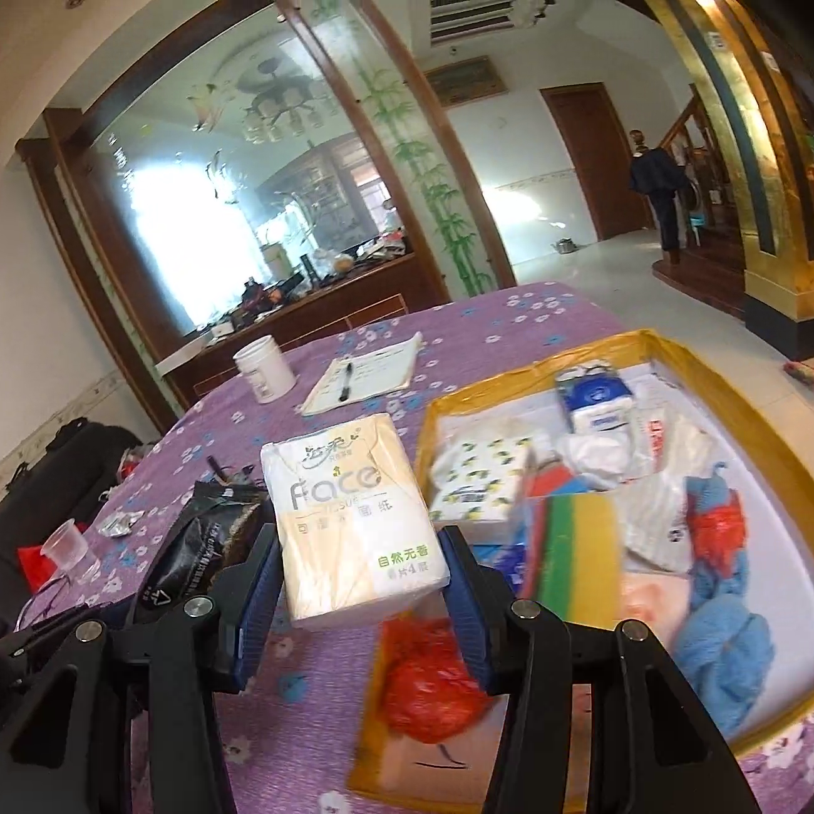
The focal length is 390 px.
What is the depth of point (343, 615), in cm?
9.7
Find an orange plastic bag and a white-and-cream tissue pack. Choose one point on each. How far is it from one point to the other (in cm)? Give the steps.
Orange plastic bag: at (426, 677), depth ≈ 13.8 cm
White-and-cream tissue pack: at (351, 514), depth ≈ 10.9 cm
Offset in the image plane ≈ 8.7 cm
Depth offset = 13.8 − 10.9 = 2.9 cm
Straight-line distance = √(offset in the image plane² + depth offset²) = √(8.7² + 2.9²) = 9.2 cm
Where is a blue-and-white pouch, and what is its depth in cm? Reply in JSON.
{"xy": [592, 401], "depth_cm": 24.5}
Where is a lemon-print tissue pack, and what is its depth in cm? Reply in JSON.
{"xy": [483, 476], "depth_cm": 22.1}
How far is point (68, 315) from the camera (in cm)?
152.9
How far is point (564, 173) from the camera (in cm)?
325.0
